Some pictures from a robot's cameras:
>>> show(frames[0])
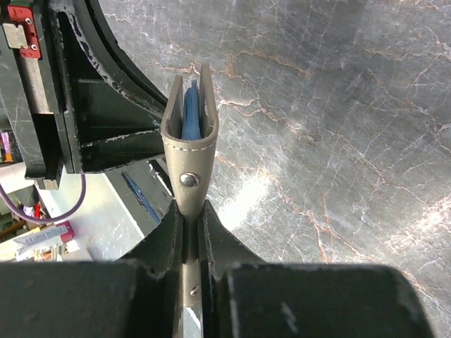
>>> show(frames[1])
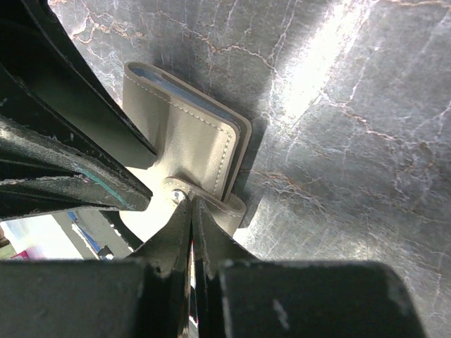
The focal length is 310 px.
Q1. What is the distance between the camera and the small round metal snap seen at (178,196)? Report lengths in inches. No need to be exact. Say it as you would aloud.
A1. Six inches

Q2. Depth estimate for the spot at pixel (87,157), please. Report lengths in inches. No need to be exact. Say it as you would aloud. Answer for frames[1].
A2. Four inches

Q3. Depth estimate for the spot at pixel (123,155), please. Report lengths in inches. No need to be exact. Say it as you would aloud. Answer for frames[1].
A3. Six inches

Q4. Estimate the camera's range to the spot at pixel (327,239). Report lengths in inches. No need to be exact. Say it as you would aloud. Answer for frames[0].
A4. Nine inches

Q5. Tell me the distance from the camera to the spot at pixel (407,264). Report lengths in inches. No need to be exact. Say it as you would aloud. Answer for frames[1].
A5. Four inches

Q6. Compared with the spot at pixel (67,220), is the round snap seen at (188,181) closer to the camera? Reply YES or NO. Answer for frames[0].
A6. YES

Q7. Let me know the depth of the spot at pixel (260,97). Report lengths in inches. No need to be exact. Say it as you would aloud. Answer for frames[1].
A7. Five inches

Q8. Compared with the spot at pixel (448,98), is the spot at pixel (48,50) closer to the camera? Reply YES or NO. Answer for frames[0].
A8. YES

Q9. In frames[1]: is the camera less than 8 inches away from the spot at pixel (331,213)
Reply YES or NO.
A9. YES

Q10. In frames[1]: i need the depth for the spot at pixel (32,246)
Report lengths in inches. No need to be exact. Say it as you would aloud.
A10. Twenty-two inches

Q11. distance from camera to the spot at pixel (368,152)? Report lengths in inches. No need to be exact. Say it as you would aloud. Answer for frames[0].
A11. Eight inches

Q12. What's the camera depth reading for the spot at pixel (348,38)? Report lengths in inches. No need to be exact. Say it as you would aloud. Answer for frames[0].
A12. Seven inches

